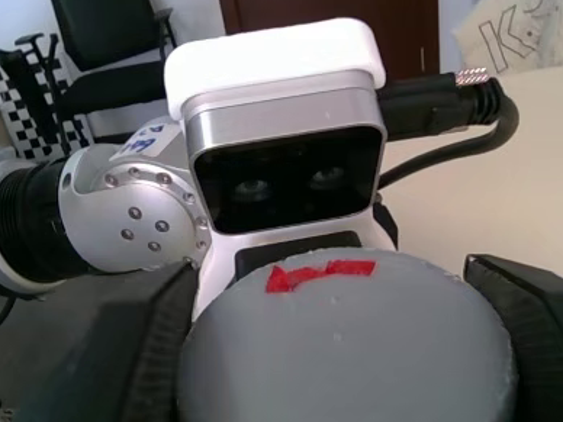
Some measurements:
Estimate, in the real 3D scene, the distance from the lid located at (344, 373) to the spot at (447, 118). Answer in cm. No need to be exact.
9
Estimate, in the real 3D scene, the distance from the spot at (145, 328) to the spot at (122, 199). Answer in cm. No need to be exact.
16
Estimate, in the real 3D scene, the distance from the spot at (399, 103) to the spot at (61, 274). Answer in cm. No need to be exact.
18
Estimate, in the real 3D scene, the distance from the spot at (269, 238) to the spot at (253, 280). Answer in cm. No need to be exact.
6
